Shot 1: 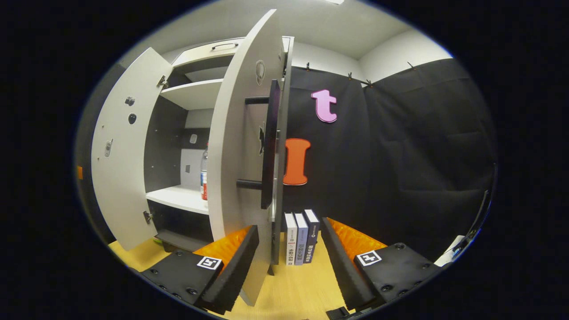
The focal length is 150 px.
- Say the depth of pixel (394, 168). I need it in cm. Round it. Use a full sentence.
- From where the picture was taken, pixel (394, 168) is about 70 cm away.
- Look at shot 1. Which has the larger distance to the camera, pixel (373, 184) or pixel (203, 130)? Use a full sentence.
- Of pixel (373, 184) and pixel (203, 130), the more remote from the camera is pixel (373, 184).
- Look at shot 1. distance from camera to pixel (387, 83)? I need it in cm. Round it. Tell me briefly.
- Pixel (387, 83) lies at roughly 69 cm from the camera.
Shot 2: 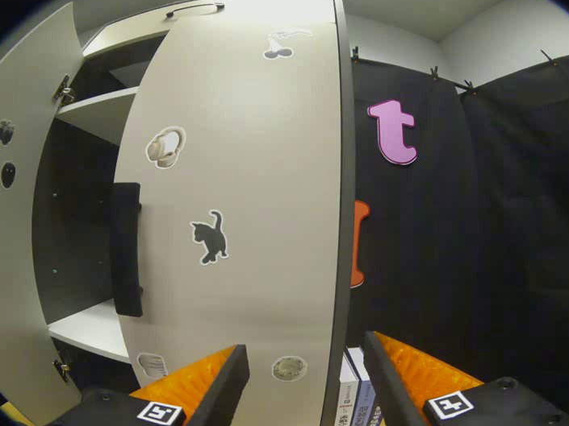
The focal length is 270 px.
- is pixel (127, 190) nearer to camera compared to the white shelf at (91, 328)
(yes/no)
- yes
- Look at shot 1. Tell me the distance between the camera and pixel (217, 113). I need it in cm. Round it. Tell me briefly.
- The distance between the lens and pixel (217, 113) is 11 cm.
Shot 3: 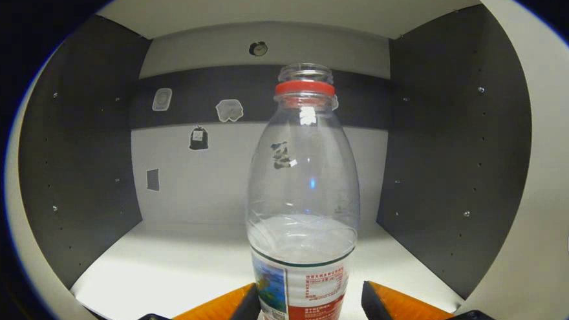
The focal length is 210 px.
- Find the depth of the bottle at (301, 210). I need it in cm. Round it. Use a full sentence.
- The distance between the lens and the bottle at (301, 210) is 9 cm.
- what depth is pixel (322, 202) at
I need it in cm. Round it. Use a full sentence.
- From where the picture was taken, pixel (322, 202) is about 9 cm away.
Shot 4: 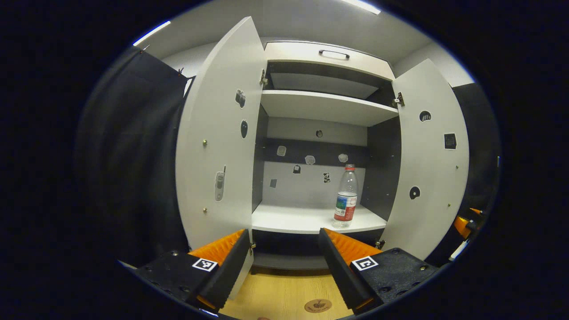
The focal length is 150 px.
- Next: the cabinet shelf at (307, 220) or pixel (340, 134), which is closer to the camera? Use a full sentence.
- Of the cabinet shelf at (307, 220) and pixel (340, 134), the camera is closer to the cabinet shelf at (307, 220).
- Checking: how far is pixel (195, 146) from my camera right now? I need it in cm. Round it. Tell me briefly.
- The picture puts pixel (195, 146) at a depth of 13 cm.
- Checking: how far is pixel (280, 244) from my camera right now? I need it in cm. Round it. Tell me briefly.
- Pixel (280, 244) sits 52 cm from the camera.
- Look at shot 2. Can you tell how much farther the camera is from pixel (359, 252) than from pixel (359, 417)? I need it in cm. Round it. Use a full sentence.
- Pixel (359, 252) is farther from the camera than pixel (359, 417) by 39 cm.
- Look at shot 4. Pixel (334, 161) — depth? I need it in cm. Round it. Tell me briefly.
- The distance from the camera to pixel (334, 161) is 63 cm.
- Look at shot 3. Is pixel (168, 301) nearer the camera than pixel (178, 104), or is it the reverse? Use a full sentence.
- Looking at pixel (168, 301) and pixel (178, 104), what sits nearer the lens is pixel (168, 301).
